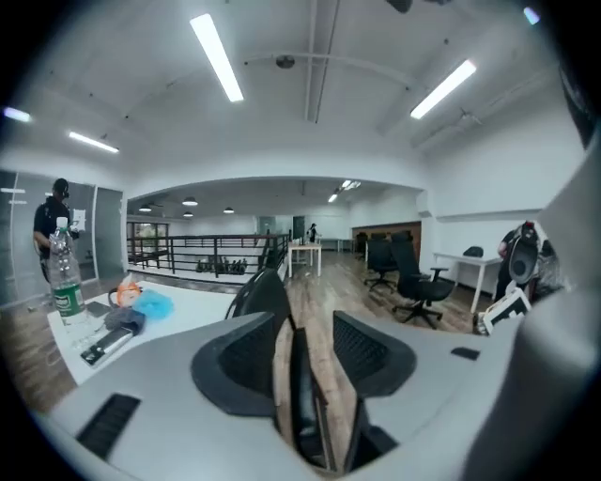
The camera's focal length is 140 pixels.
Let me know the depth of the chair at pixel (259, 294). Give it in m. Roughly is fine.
0.3 metres
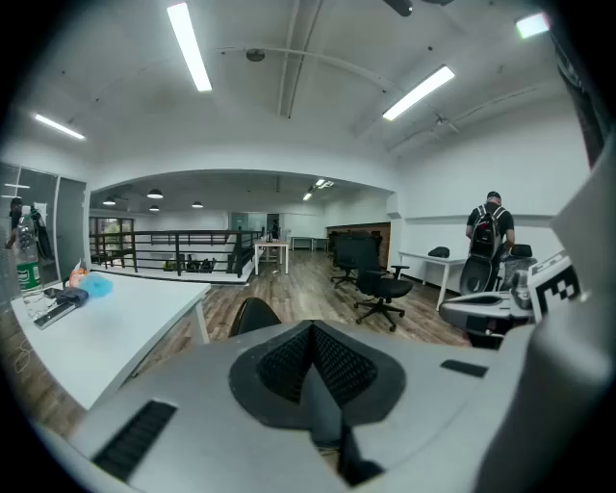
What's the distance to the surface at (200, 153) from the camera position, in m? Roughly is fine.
2.2 metres
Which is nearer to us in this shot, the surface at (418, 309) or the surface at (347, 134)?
the surface at (418, 309)
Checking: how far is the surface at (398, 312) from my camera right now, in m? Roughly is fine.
1.7 metres
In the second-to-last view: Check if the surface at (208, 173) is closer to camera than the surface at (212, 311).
no
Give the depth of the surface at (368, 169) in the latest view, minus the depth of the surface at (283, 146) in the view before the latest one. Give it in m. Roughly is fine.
0.4 metres
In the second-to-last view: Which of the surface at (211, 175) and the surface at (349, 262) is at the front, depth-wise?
the surface at (211, 175)
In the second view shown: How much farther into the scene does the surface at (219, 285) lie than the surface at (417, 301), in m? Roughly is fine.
0.4 metres
